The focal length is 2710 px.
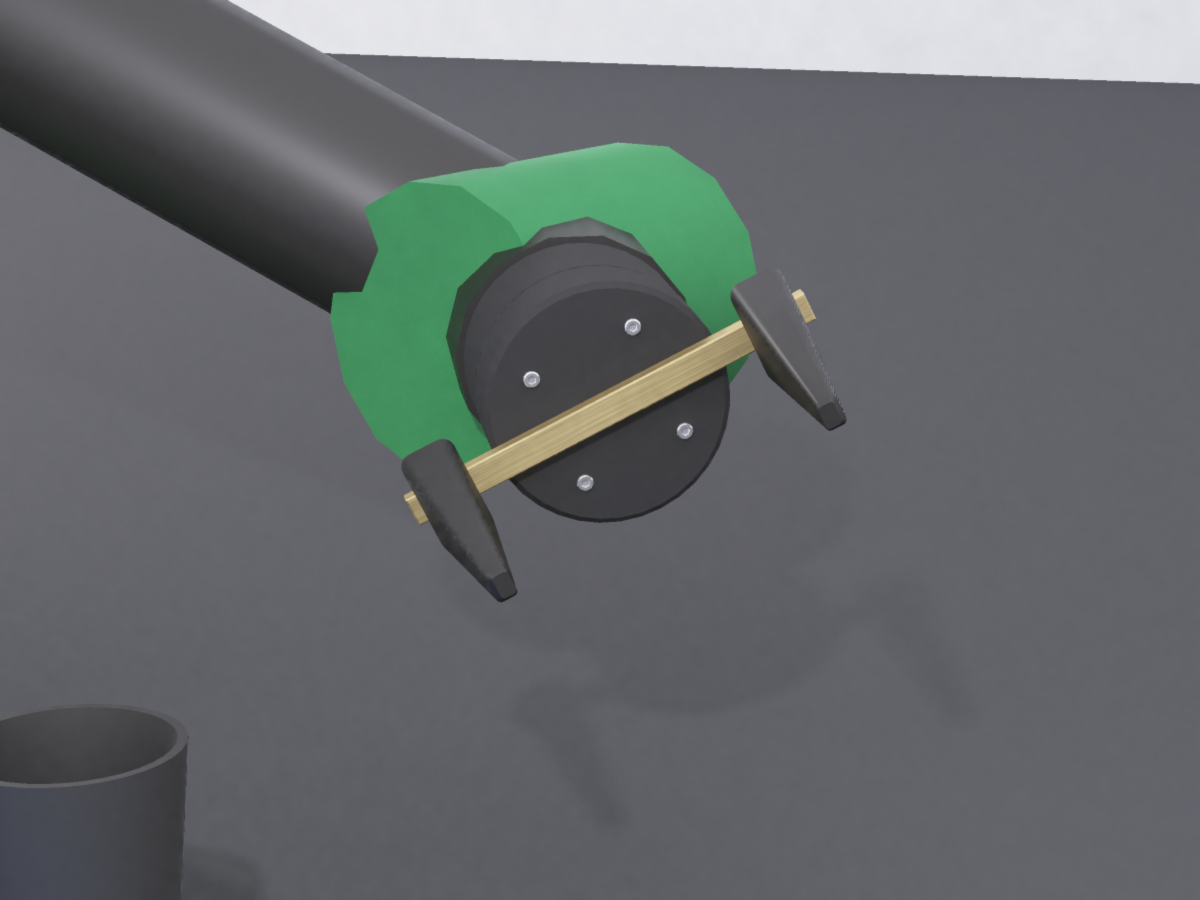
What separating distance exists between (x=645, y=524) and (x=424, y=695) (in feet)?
0.90

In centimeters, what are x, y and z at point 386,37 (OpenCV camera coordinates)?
(-28.8, -55.7, 365.4)

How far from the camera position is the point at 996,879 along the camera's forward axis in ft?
3.06

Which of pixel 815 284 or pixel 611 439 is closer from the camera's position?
pixel 611 439

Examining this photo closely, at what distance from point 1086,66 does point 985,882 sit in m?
2.43

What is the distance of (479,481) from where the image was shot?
0.81 m

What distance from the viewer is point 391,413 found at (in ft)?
3.03

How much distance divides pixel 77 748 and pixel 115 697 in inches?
13.27

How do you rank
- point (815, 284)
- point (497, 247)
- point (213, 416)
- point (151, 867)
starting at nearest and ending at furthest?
point (151, 867), point (497, 247), point (213, 416), point (815, 284)

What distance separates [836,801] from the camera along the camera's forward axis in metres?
1.00

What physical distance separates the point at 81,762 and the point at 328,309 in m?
0.21

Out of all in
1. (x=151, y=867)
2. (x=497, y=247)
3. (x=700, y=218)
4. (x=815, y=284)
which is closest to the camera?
(x=151, y=867)

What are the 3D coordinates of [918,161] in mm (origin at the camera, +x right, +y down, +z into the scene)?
(306, -277, 2603)

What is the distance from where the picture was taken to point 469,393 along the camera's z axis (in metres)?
0.87

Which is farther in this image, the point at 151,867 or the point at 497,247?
the point at 497,247

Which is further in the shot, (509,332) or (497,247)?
(497,247)

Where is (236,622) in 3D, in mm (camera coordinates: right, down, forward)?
(-165, 78, 1228)

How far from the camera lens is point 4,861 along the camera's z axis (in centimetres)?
74.4

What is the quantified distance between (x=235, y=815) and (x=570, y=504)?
250 mm

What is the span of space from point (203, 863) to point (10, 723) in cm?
18.4

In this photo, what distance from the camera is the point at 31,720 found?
0.79 metres

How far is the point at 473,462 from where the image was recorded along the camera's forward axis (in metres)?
0.81

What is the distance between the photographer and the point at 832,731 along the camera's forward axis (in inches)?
42.38
